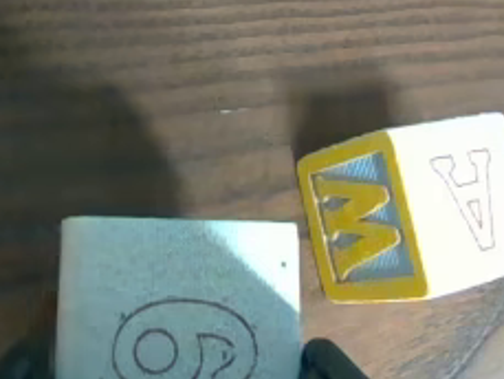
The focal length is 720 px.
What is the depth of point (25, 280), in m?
0.121
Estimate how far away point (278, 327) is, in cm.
8.9
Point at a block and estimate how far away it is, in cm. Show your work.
Pixel: (419, 210)
Edges: (398, 129), (439, 293)
Size in the image = √((439 − 398)² + (293 − 129)²) = 169 px
True size ≈ 2.9 cm
Distance = focal length × true size / size in the image = 720 × 2.9 / 169 = 12.4 cm
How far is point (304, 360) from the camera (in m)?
0.087
